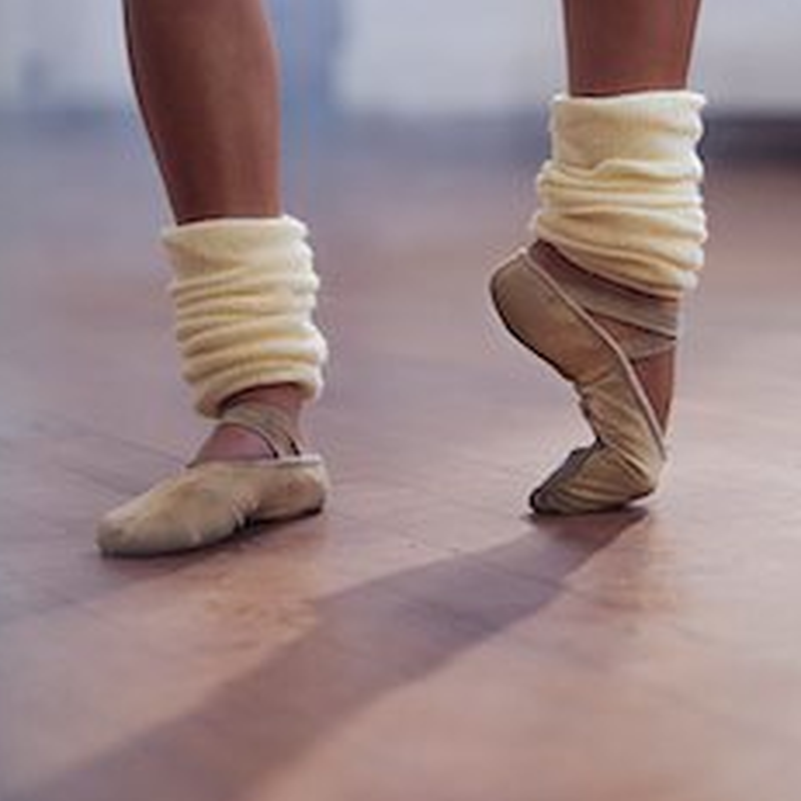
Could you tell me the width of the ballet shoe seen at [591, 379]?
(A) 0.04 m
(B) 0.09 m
(B) 0.09 m
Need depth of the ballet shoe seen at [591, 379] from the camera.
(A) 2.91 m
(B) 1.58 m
(A) 2.91 m
